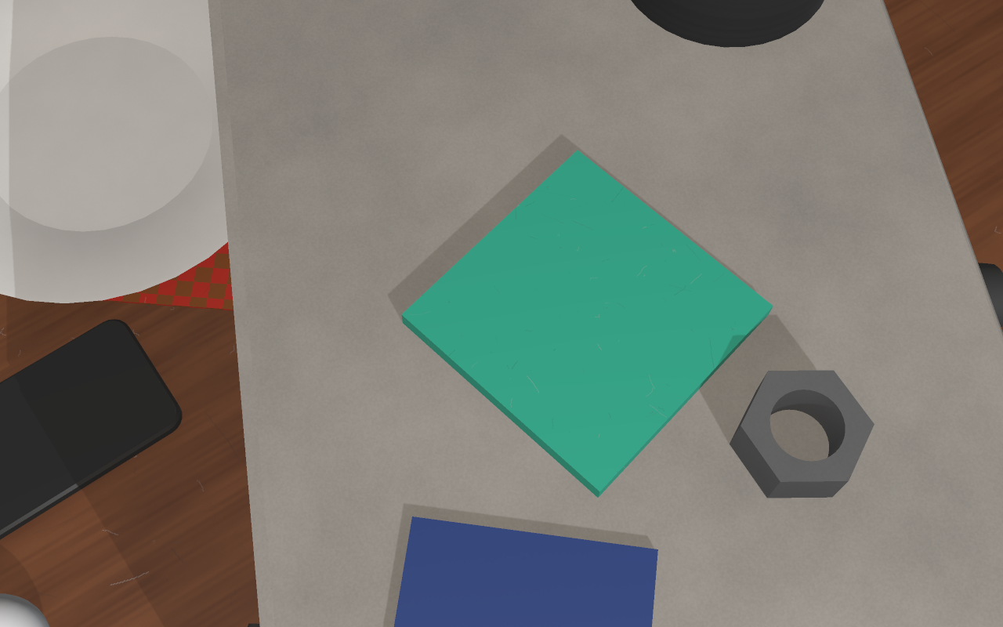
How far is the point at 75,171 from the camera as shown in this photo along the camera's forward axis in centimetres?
67.7

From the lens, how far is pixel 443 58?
40.0 cm

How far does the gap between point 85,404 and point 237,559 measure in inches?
4.49

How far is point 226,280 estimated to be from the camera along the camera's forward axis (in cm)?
65.5

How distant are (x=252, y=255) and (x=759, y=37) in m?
0.180

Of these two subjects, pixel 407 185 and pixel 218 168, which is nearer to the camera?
pixel 407 185

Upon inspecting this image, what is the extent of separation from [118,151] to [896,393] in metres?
0.481

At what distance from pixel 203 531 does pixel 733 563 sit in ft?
1.130

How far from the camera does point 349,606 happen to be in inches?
12.88

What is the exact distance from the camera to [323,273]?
0.367 metres

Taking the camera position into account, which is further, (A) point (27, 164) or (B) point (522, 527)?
(A) point (27, 164)

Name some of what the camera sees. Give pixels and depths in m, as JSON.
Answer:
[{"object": "tile", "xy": [587, 320], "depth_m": 0.355}]

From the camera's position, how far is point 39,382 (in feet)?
2.045

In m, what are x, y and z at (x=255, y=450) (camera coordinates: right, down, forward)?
(-0.070, 0.039, 0.345)

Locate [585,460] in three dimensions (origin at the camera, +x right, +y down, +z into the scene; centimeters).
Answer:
(2.4, 4.1, 33.8)

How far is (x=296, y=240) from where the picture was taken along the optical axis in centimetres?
37.2

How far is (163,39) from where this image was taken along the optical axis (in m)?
0.712
